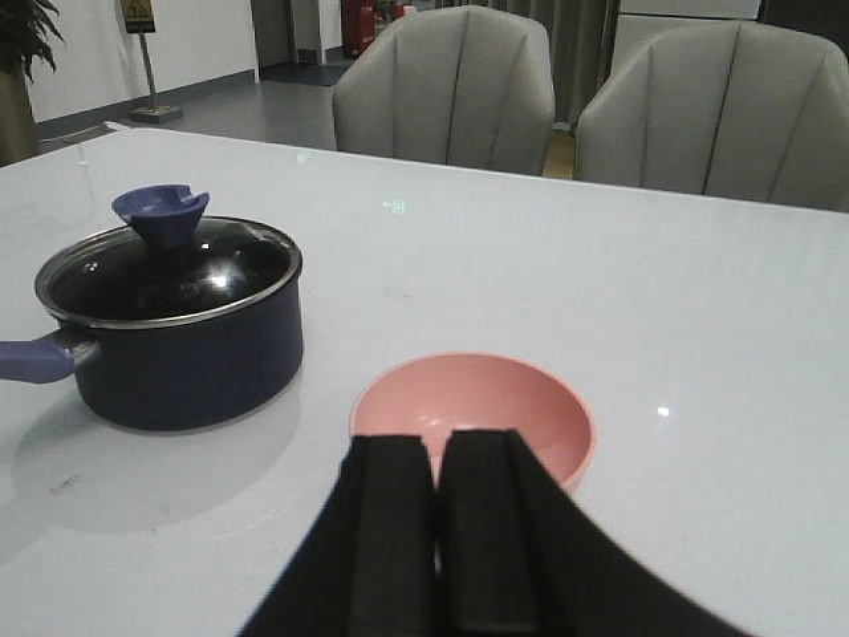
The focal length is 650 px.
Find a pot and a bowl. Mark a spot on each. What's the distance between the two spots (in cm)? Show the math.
Pot: at (175, 305), depth ~ 40.4 cm
Bowl: at (434, 394), depth ~ 41.4 cm
Offset across the image ~ 16.9 cm
Depth offset = 41.4 - 40.4 = 1.0 cm
Distance = sqrt(offset across the image**2 + depth offset**2) = sqrt(16.9**2 + 1.0**2) = 16.9 cm
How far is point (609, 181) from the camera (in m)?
1.229
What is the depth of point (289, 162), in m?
0.972
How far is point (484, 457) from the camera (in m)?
0.101
